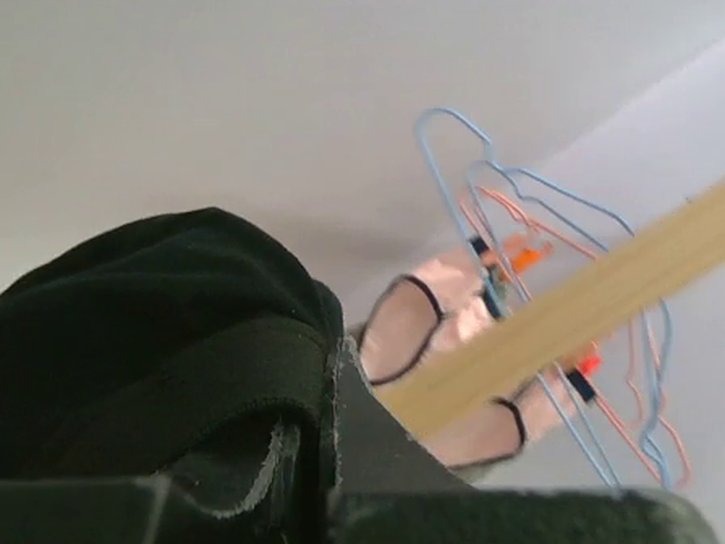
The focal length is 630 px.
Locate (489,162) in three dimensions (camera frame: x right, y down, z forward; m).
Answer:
(0.174, -0.150, 0.858)

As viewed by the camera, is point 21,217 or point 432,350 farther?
point 432,350

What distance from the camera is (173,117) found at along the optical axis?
41.0 cm

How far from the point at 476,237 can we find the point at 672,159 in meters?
0.400

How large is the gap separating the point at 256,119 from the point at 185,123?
0.060 m

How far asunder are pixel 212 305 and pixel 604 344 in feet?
3.050

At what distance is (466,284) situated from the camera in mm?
742

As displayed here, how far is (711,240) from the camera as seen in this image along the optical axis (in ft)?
1.389

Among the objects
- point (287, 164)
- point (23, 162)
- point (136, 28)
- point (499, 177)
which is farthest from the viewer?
point (499, 177)

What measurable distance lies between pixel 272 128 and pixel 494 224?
0.398 metres

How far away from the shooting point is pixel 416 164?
73.0cm

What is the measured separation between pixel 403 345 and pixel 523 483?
1.286ft

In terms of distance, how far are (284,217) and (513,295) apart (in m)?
0.314

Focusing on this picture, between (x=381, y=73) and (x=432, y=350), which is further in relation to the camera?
(x=432, y=350)

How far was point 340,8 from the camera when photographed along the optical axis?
1.331 feet

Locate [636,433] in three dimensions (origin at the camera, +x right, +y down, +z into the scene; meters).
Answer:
(0.409, 0.239, 0.948)

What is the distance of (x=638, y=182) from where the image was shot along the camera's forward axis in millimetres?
951

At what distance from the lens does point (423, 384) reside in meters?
0.485

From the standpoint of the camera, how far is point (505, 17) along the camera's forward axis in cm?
54.3

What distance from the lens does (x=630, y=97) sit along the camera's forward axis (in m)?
0.943

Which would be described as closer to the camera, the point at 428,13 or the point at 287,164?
the point at 428,13

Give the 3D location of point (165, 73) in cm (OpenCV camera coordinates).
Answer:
(-11.7, -11.8, 36.8)

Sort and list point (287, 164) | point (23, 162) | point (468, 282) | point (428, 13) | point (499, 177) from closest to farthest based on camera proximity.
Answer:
point (23, 162), point (428, 13), point (287, 164), point (468, 282), point (499, 177)
